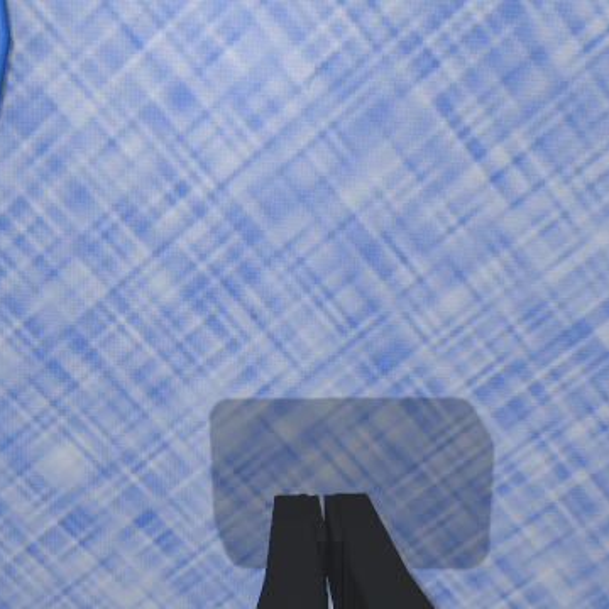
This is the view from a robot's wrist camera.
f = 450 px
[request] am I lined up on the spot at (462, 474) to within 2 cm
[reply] no
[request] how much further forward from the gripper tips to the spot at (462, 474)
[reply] Close to 1.2 in.
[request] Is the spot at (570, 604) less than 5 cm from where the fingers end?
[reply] no
